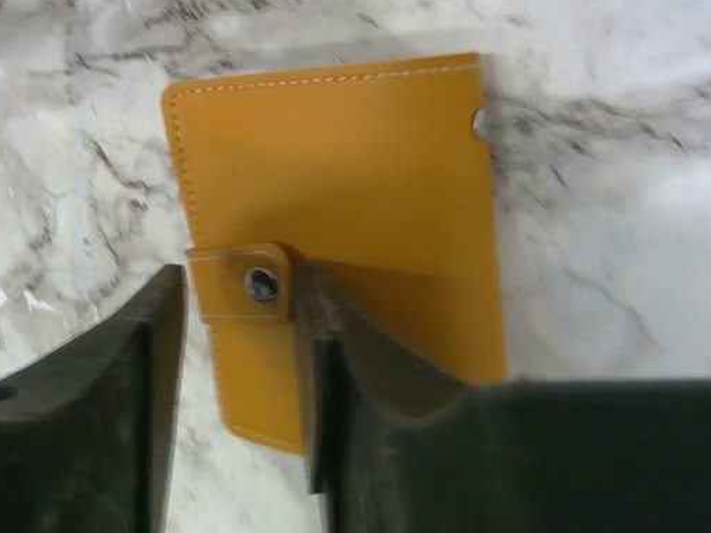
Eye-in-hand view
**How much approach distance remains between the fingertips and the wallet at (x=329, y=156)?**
0.016 metres

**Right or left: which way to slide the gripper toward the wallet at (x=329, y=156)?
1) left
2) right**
2

